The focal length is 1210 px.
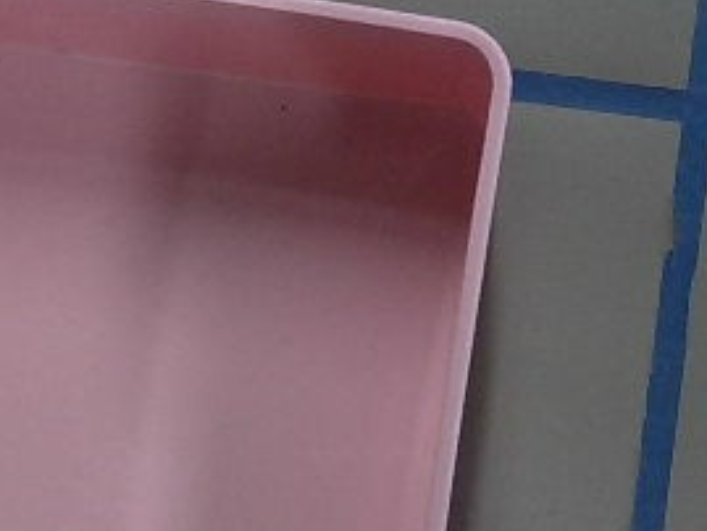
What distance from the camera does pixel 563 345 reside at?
0.385 m

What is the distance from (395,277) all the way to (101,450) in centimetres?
11.1

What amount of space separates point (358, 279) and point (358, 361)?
1.02 inches

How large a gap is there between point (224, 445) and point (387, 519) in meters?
0.057

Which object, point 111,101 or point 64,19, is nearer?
point 64,19

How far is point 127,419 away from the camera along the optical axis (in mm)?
406

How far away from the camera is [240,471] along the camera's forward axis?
0.400m

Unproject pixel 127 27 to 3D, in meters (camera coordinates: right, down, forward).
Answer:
(-0.066, -0.070, 0.355)

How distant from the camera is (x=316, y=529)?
1.301ft

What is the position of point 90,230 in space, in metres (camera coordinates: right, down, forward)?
(-0.086, -0.012, 0.406)

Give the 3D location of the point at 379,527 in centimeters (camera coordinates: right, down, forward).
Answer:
(0.9, 8.2, 39.3)

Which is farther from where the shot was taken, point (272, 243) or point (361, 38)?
point (272, 243)

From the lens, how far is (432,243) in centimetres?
38.9

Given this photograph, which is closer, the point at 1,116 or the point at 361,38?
the point at 361,38

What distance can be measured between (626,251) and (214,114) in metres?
0.141

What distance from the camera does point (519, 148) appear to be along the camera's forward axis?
385 mm

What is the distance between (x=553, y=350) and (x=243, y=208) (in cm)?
10.9

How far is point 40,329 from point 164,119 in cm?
8.0

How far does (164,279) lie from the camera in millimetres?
403

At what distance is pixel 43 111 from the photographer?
1.338 feet

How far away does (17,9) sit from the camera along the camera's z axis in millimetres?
356

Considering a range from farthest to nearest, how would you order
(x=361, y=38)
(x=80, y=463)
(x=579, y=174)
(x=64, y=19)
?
(x=80, y=463) > (x=579, y=174) > (x=64, y=19) > (x=361, y=38)

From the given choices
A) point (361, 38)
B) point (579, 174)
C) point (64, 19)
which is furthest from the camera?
point (579, 174)
